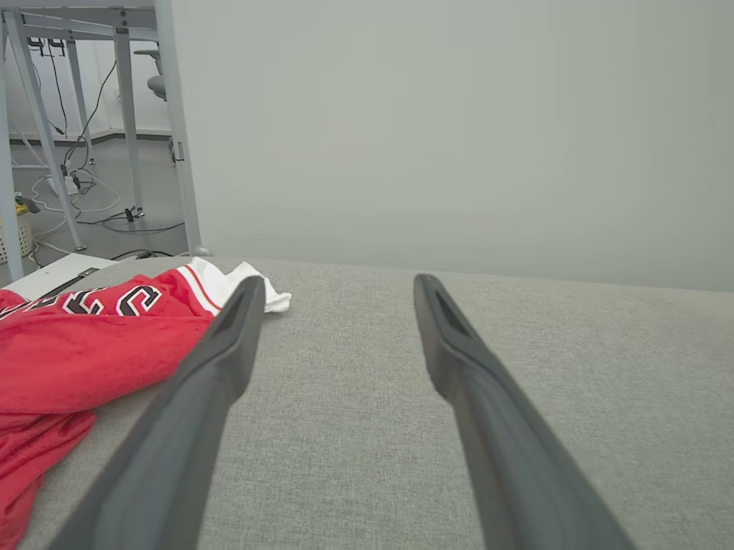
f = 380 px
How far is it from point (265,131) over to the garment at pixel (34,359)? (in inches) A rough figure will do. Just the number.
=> 20
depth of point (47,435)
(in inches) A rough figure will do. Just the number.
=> 8
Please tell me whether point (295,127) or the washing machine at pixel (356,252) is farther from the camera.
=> not in this picture
